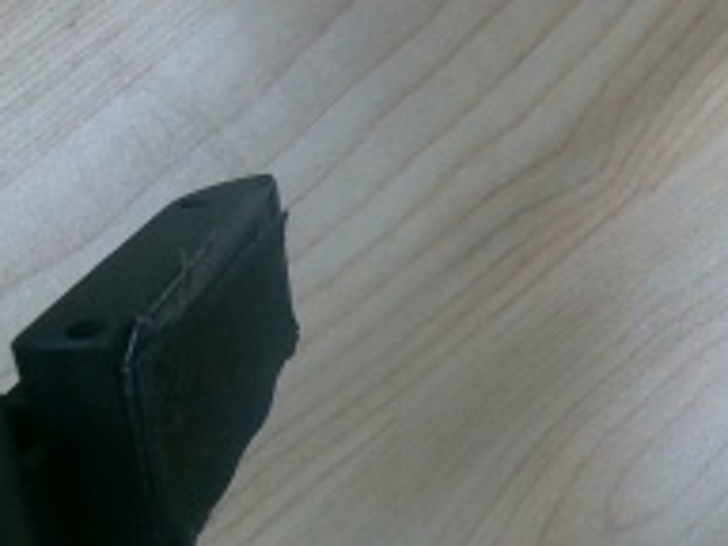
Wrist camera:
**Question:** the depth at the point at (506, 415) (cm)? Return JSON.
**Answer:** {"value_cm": 16.3}

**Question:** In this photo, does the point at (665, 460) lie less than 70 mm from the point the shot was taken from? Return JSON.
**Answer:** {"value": false}

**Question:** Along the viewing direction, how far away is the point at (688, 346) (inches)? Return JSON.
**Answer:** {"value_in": 6.3}

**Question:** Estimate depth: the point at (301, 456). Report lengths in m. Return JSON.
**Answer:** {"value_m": 0.168}

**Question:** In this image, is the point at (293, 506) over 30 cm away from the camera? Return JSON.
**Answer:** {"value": false}

